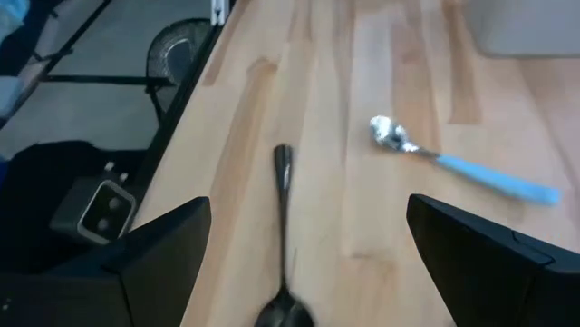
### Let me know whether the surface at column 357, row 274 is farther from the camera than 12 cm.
yep

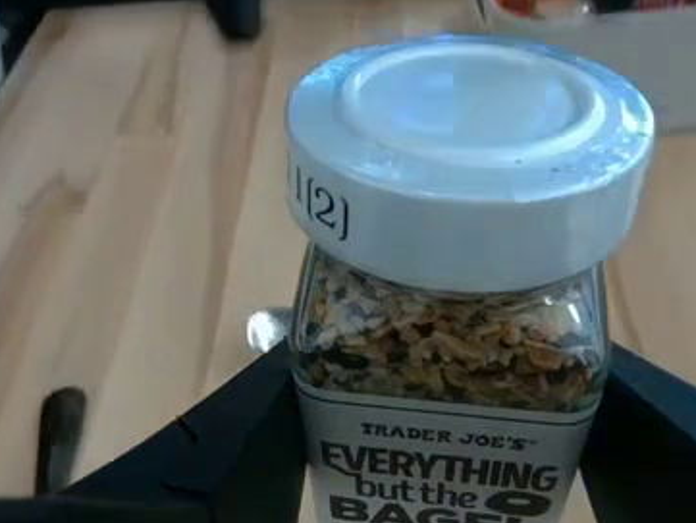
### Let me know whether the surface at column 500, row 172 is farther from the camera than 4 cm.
yep

